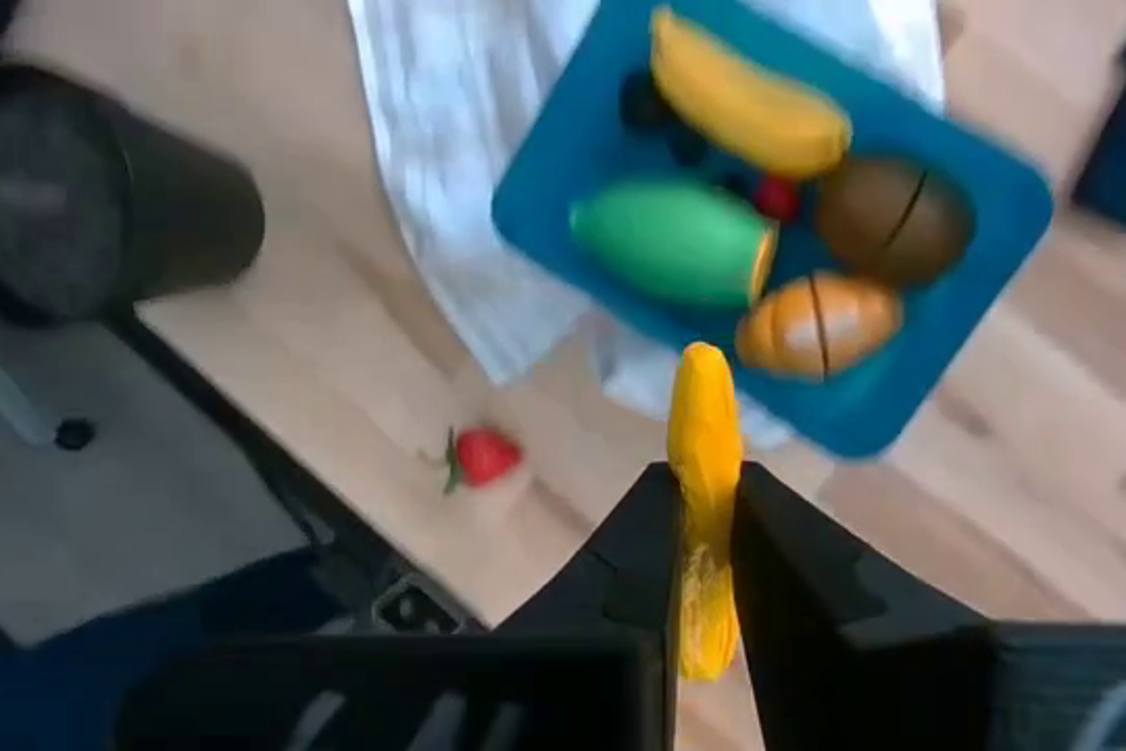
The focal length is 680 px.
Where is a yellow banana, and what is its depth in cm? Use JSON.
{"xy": [755, 111], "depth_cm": 28.1}
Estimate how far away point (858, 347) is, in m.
0.290
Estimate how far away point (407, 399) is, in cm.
38.9
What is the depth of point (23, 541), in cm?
155.5
